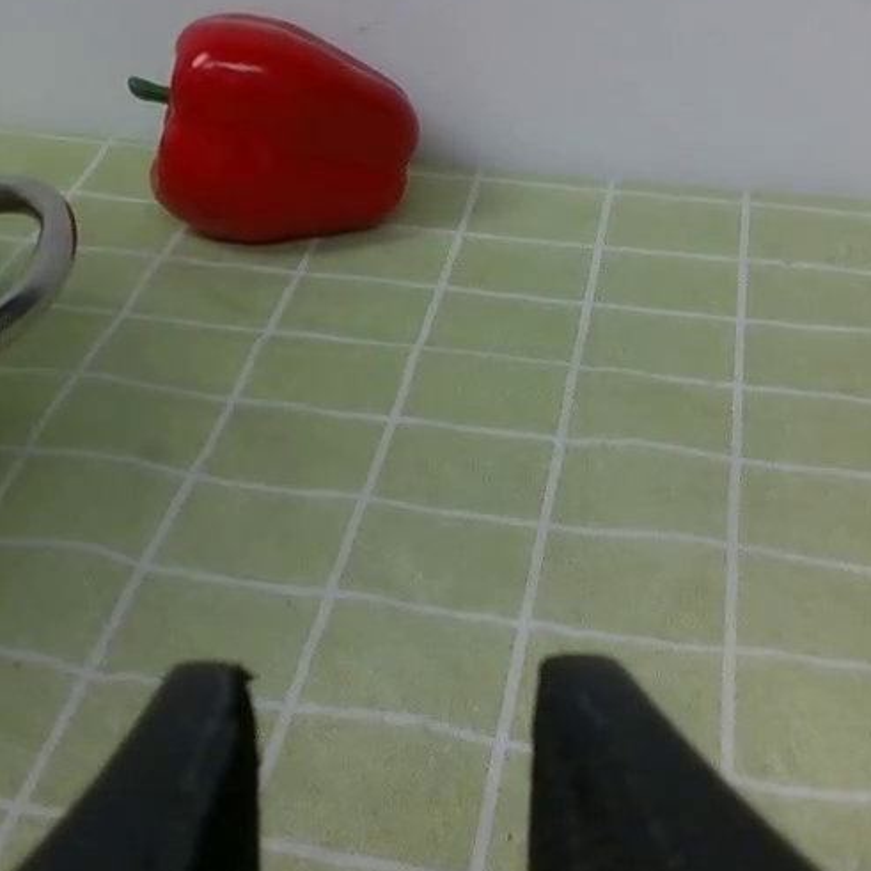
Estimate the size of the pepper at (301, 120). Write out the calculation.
Actual size ~ 8.7 cm
Edge pixels: (160, 141), (411, 104)
Apparent size = sqrt((411 - 160)**2 + (141 - 104)**2) = 254 px
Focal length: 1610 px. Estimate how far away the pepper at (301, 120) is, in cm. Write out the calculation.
Distance = focal length * actual size / apparent size = 1610 * 8.7 / 254 = 55.1 cm
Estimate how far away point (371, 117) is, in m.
0.543
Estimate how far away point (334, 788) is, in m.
0.346
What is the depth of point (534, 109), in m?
0.594
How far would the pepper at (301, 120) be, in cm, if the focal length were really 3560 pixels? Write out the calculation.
Distance = focal length * actual size / apparent size = 3560 * 8.7 / 254 = 121.9 cm
